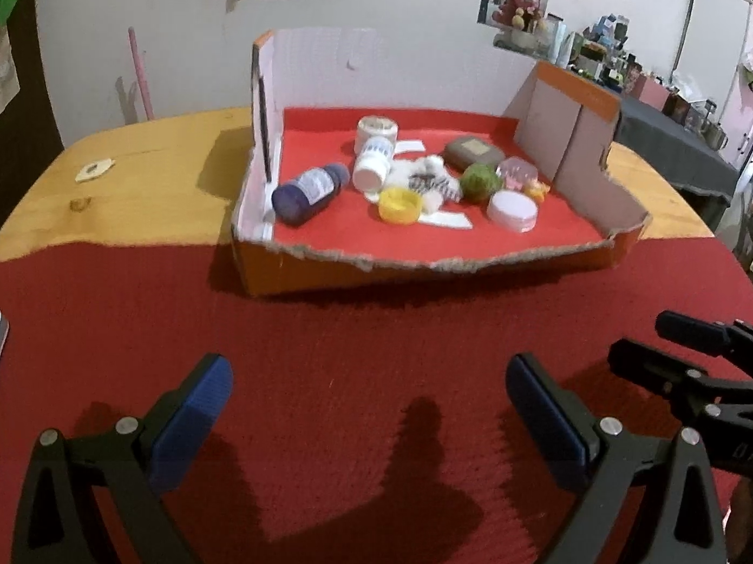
Q1. Should the lid be moved right or left so that it lands in the horizontal middle of the photo?
A1. left

Q2. To reach the tub at <377, 127>, does the lid need to go left or right, judging by the image?
A2. left

Q3. With the bottle as the goal, is the required motion of the ball to the left or to the right in the image?
A3. left

